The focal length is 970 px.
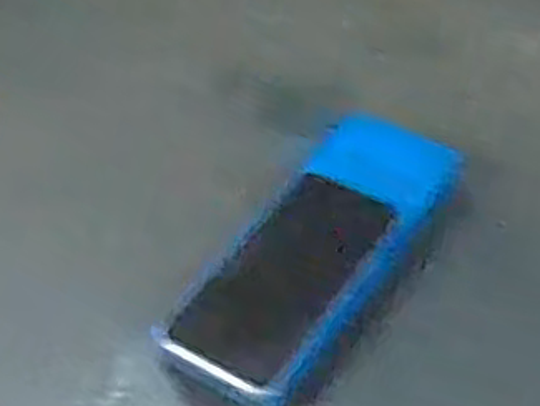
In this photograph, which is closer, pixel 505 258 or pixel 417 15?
pixel 505 258

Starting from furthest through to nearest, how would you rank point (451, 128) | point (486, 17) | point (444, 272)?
1. point (486, 17)
2. point (451, 128)
3. point (444, 272)

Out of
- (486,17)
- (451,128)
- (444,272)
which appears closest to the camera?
(444,272)

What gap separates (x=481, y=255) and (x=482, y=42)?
27.7cm

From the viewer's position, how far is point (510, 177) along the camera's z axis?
685 millimetres

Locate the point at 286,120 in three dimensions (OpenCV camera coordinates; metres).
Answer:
(0.014, -0.068, 0.800)

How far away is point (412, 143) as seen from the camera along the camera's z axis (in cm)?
68.2

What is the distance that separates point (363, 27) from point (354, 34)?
1.3 cm

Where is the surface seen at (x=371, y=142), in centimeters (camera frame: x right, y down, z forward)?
(7.1, -4.3, 67.6)

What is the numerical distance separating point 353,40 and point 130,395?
1.324 feet

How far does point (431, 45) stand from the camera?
0.84m

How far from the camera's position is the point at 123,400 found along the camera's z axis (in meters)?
0.56

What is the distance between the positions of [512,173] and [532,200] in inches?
1.19

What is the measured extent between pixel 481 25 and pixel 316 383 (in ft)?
1.41

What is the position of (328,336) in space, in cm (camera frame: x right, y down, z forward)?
(3.4, 7.8, 56.1)

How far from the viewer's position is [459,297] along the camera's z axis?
60.6 centimetres

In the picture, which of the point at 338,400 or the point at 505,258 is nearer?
the point at 338,400

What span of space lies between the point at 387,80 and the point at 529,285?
255 millimetres

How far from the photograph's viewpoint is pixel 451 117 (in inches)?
30.79

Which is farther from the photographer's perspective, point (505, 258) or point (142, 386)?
point (505, 258)

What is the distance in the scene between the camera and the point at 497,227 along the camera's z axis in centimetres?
64.5

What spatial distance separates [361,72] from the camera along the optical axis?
817 millimetres

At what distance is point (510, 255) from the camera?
63.4 centimetres
